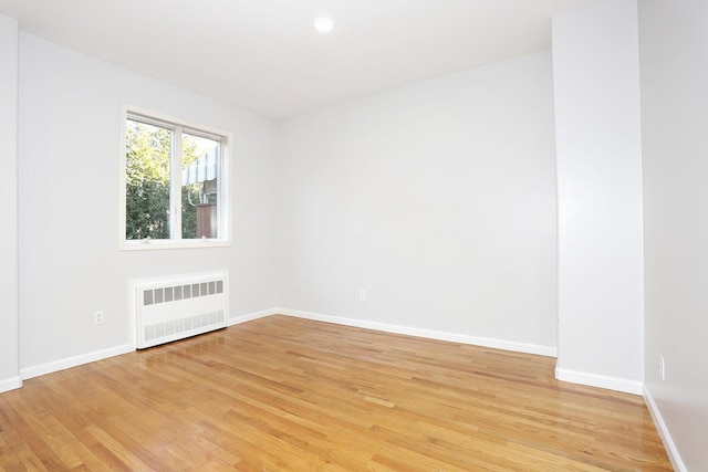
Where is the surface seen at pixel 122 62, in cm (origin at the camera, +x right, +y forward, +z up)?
(-221, 331, 165)

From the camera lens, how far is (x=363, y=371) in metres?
2.86

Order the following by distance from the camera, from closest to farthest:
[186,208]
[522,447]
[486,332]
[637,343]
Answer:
1. [522,447]
2. [637,343]
3. [486,332]
4. [186,208]

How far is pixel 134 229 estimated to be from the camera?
3.57 meters

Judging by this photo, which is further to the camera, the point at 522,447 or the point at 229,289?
the point at 229,289

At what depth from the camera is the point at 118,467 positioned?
1.68 metres

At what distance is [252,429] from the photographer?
201 centimetres

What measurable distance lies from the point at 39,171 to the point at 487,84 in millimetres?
4082

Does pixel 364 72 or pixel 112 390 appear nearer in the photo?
pixel 112 390

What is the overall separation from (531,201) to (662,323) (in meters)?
1.50

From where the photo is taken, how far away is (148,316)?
3512 mm

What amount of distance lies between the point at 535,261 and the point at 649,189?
1.15m

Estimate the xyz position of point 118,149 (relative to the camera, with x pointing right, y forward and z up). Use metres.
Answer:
(-2.28, 3.38, 0.84)

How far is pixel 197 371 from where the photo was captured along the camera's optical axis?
288cm

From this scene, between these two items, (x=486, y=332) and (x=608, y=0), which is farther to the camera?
(x=486, y=332)

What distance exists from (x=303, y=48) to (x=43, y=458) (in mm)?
3290

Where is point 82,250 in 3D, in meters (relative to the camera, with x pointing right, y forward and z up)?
(-2.44, 3.12, -0.13)

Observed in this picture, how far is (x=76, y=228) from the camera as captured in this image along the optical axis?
3.08 meters

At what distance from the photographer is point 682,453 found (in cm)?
157

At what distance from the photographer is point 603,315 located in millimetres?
2504

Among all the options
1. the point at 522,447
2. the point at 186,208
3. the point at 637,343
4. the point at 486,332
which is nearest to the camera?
the point at 522,447

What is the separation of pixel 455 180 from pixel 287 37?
2071mm

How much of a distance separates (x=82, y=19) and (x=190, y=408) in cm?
297
